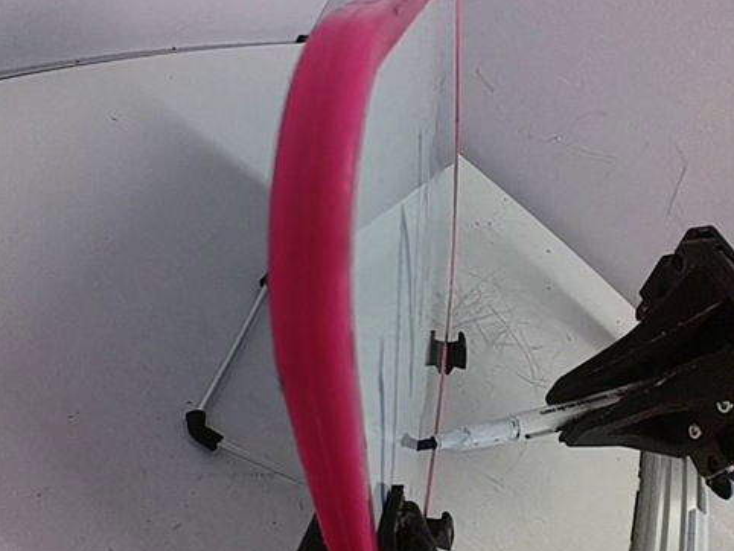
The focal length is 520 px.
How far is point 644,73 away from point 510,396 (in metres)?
0.51

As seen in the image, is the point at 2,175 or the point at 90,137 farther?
the point at 90,137

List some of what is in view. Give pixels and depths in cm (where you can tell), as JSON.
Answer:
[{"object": "marker", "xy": [483, 436], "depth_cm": 16.0}, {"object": "wire stand", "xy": [215, 376]}]

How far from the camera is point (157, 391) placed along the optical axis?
0.28 m

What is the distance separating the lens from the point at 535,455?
40.3 cm

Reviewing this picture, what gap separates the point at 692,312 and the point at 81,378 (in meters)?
0.30

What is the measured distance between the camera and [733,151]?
1.965 feet

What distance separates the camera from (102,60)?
0.50 metres

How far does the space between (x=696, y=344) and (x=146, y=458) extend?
0.27m

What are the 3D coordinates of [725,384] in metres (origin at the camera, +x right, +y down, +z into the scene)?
(0.125, 0.039, 0.149)

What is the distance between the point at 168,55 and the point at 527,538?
616mm

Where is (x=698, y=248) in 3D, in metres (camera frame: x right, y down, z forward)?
(0.138, -0.010, 0.186)

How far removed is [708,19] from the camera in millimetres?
546

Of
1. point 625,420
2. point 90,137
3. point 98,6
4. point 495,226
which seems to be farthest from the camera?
point 495,226

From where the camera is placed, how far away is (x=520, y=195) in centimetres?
78.4

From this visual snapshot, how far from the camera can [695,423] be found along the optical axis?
172 mm

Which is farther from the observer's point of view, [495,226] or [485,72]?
[485,72]

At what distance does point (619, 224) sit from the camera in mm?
725
